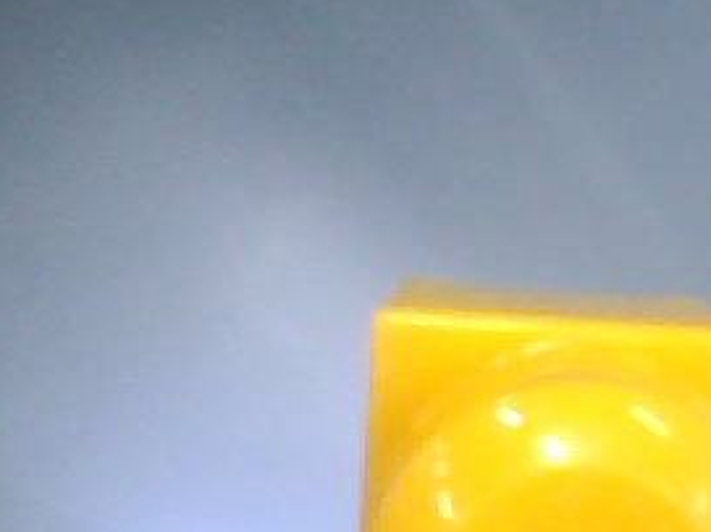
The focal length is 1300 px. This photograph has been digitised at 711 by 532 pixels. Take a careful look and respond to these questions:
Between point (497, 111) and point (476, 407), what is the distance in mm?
1162

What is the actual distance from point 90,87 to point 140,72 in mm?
47

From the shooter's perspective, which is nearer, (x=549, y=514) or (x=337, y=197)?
(x=549, y=514)

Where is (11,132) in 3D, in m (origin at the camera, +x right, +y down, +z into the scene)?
(-0.307, -0.121, 1.249)

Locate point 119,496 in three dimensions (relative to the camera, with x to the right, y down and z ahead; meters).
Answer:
(-0.195, 0.194, 1.126)

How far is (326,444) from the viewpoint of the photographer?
1.128 m

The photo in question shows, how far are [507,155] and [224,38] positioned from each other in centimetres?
28.7

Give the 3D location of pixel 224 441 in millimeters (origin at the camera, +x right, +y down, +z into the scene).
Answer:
(-111, 151, 1139)

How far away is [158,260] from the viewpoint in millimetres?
1192

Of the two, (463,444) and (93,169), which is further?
(93,169)

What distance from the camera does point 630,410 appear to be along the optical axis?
0.097m

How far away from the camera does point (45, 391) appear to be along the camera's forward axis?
3.810ft

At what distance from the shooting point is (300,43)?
1.261m

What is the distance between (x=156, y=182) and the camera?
121.6cm

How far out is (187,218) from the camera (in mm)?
1207

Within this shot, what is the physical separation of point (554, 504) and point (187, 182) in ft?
3.736

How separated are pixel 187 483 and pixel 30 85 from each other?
1.327 feet

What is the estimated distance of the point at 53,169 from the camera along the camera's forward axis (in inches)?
48.44

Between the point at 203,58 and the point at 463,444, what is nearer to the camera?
the point at 463,444

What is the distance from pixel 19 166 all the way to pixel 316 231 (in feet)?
0.889

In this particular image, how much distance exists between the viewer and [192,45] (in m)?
1.260
